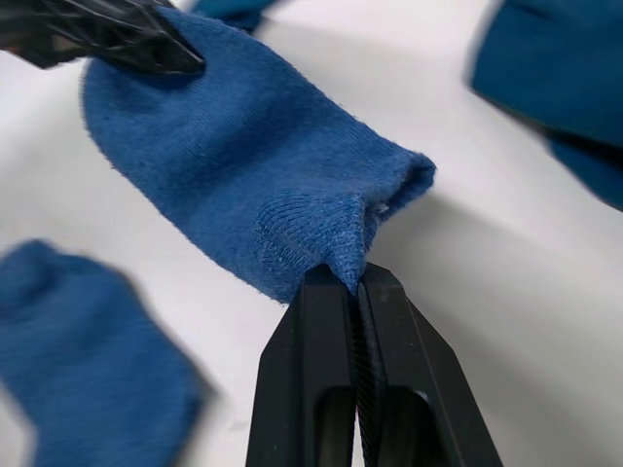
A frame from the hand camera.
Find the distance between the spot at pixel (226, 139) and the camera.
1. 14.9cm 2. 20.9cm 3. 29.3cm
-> 1
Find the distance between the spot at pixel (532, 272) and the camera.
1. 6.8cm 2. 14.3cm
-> 2
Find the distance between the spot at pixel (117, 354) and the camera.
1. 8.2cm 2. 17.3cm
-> 2
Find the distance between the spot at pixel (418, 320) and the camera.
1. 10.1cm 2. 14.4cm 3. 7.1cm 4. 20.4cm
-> 3
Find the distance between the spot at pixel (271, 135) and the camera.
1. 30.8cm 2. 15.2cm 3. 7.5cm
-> 2
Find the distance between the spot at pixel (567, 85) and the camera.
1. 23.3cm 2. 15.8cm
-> 2
